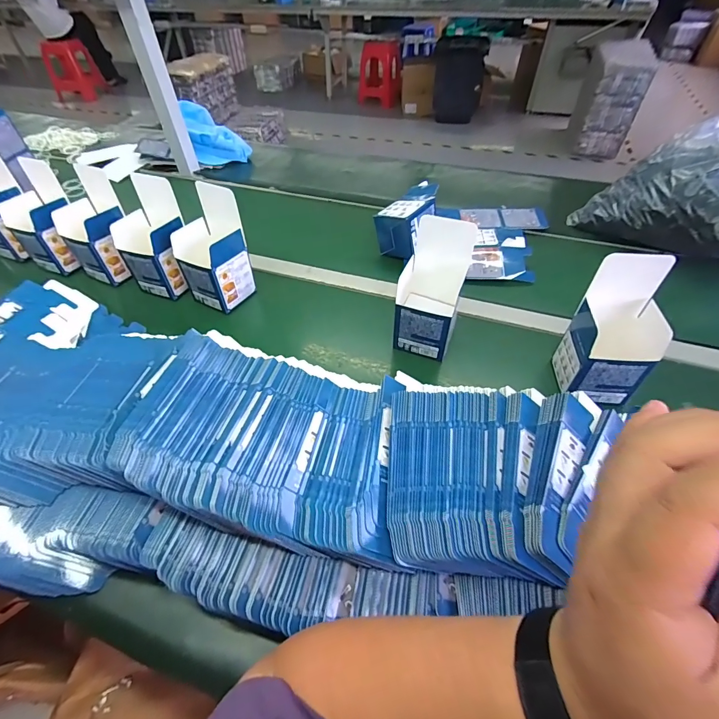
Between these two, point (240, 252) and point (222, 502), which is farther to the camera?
point (240, 252)

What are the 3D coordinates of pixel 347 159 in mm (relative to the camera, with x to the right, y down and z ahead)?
(-33, -555, 1036)

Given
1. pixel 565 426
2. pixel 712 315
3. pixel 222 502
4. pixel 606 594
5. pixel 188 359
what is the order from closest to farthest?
pixel 606 594 → pixel 222 502 → pixel 565 426 → pixel 188 359 → pixel 712 315

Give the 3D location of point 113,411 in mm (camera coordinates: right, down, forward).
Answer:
(-254, 54, 384)

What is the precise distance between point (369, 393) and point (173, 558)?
24.2cm

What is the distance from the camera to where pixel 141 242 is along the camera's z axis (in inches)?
25.17

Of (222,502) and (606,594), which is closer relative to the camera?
(606,594)

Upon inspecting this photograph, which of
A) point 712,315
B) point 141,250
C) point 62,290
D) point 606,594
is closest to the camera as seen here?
point 606,594

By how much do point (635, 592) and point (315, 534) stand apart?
243mm

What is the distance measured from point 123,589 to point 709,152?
1.141m

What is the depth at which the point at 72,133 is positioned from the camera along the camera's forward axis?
1186mm

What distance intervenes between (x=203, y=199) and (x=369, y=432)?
487mm

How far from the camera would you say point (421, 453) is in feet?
1.192

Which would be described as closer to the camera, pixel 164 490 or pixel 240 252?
pixel 164 490

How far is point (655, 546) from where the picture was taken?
0.127 meters

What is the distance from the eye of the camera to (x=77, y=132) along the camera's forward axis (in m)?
1.192

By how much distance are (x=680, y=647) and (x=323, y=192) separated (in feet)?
3.061

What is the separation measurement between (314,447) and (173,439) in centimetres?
13.3

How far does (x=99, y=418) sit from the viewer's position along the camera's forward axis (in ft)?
1.245

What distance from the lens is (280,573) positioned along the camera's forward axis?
33.2 cm

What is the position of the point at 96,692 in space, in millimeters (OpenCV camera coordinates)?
(-512, 646, 723)

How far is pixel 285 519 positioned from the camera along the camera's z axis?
0.324 meters

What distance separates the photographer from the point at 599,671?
0.144 meters
